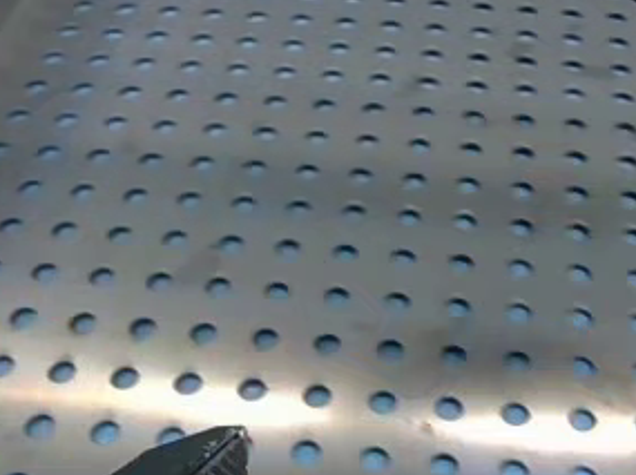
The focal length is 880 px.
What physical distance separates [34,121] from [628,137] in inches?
7.38

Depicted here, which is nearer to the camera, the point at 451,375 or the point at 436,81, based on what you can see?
the point at 451,375

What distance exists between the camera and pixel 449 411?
0.206 meters

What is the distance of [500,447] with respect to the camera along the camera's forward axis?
0.197 meters

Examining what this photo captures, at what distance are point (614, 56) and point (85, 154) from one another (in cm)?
18.1

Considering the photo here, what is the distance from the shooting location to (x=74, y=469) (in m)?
0.200

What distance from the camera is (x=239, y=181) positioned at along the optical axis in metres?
0.267

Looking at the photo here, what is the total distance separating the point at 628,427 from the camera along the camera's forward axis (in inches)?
7.87

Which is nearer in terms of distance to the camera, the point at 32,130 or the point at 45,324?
the point at 45,324

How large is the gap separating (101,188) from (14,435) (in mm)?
85

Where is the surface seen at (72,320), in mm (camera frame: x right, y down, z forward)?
(-63, 22, 232)

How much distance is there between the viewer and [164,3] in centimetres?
33.8

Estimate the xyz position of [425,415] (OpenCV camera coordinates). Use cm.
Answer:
(2.5, 4.2, 20.5)

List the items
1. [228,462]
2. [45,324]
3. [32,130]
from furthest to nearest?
[32,130] → [45,324] → [228,462]

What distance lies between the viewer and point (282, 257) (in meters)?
0.247

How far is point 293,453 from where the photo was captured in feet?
0.661

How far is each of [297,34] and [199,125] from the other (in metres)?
0.060

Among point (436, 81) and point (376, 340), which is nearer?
point (376, 340)

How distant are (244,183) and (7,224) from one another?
6.8cm

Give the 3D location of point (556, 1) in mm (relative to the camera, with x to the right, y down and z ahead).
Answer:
(90, -88, 338)

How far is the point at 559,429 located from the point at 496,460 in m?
0.018

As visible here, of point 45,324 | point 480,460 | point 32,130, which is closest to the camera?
point 480,460

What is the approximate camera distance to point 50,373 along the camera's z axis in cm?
21.9
